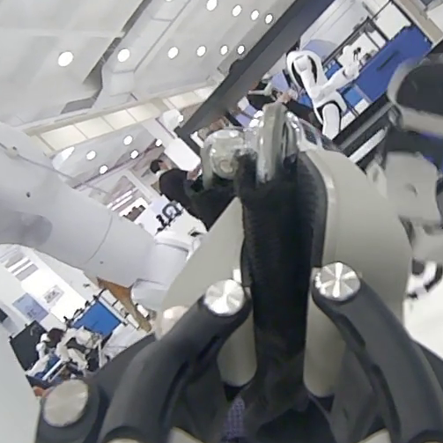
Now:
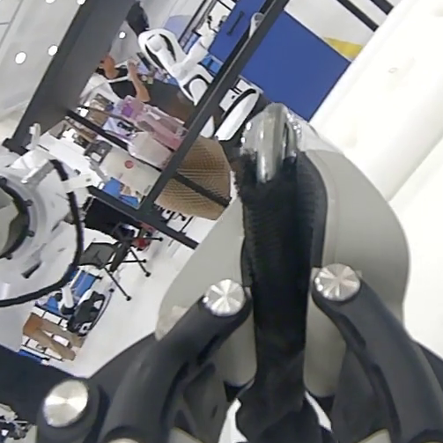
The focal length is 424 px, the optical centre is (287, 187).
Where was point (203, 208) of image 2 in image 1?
hidden
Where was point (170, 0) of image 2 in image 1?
[315, 24]
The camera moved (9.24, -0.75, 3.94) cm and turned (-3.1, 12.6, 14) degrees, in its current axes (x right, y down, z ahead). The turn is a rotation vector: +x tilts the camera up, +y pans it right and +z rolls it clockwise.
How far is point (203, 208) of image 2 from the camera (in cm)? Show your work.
In image 1: hidden, so can't triangulate
Depth ≈ 150.4 cm
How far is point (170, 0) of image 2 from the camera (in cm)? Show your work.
In image 1: (315, 24)
Lens distortion: small
Corrected for the turn = (315, 24) rotated by (3.1, -12.6, -14) degrees = (176, 3)
Disparity in x = 176 - 170 = 6 px, too small to triangulate
Depth ≈ 466.9 cm
